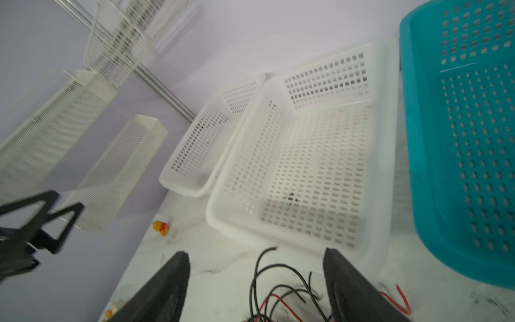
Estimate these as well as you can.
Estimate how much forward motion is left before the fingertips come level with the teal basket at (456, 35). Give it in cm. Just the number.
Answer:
26
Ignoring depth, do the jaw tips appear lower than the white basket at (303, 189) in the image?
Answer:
yes
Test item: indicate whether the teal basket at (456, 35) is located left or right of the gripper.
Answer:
right
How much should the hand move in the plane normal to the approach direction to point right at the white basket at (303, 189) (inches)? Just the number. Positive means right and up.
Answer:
(4, -5)
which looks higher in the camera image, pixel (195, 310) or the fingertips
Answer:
the fingertips
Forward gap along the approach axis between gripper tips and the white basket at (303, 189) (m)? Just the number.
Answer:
0.21
